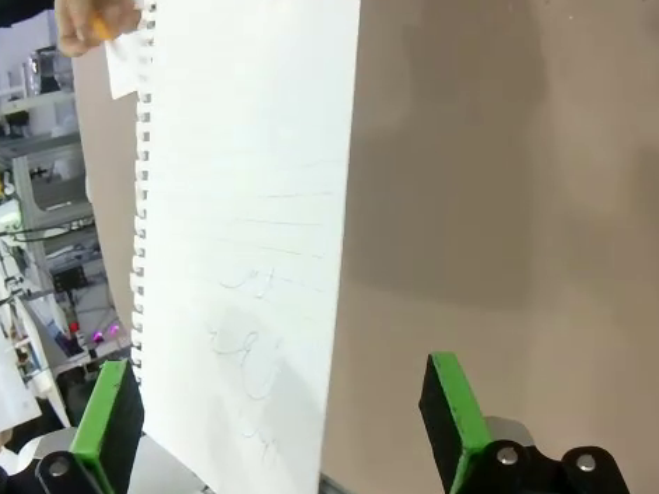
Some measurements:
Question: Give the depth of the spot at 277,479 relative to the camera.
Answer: approximately 6.0 in

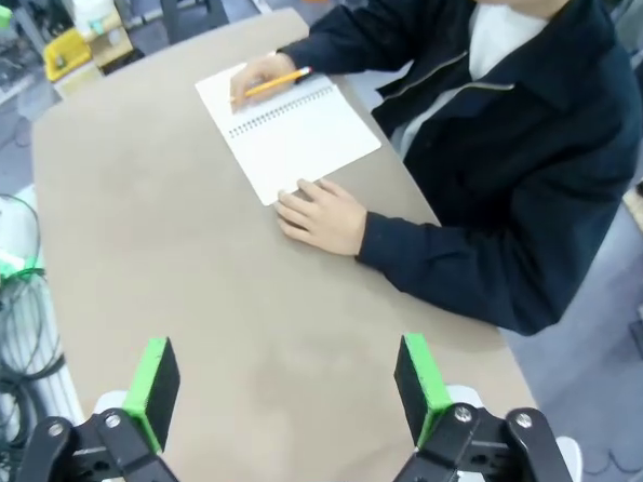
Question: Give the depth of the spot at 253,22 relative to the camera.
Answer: approximately 28.0 in

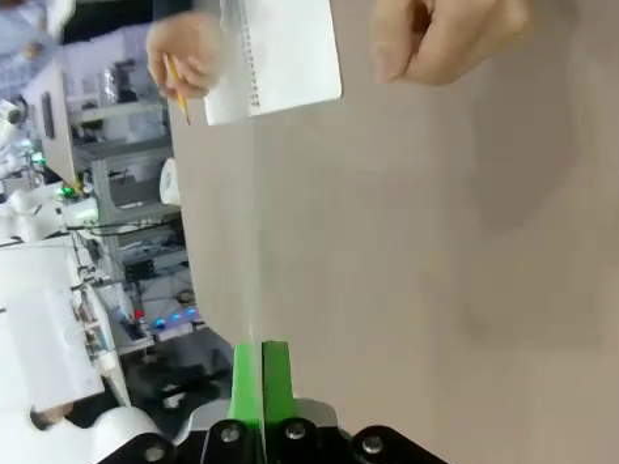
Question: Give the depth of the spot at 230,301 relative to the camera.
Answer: approximately 27.5 in

